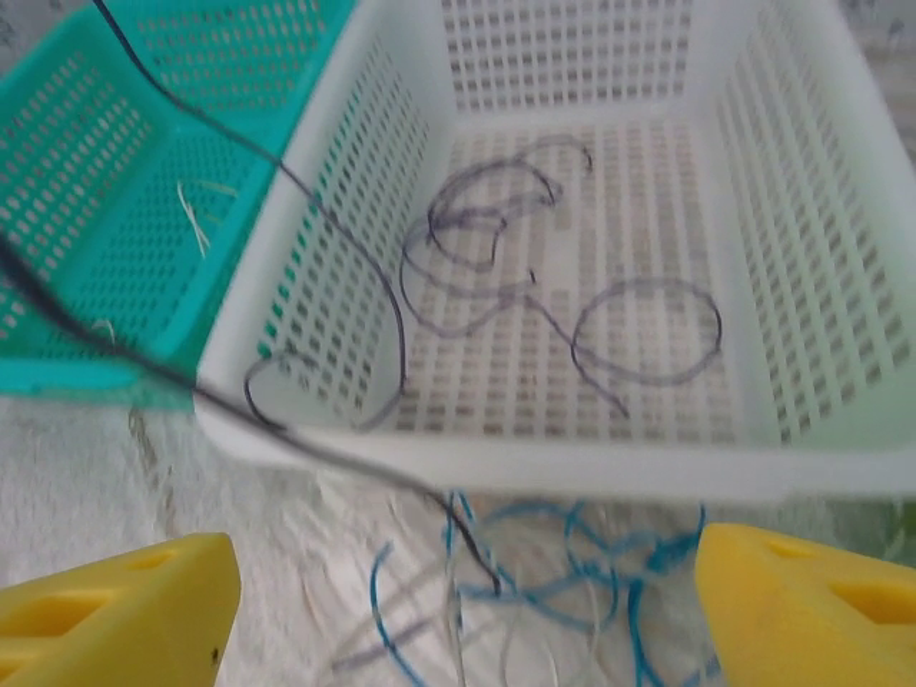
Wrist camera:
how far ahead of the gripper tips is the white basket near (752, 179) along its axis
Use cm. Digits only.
24.9
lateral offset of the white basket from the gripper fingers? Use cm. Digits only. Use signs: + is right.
16.3
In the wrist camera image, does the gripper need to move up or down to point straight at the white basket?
up
